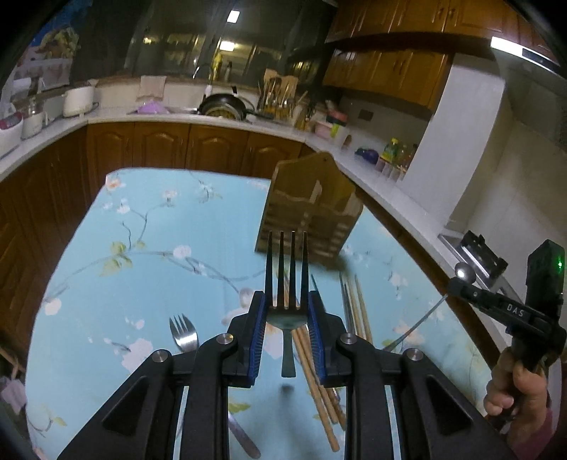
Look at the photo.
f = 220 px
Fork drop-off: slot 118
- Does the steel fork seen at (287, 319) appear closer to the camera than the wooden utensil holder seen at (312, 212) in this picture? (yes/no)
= yes
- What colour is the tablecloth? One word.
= Blue
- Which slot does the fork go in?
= Slot 118
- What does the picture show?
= A black gripper is over a kitchen table with cutlery, chopsticks and a brown holder on a floral cloth, while a hand at the right holds another black device.
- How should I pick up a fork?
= Grip it by the handle and keep the tines pointed away from people.
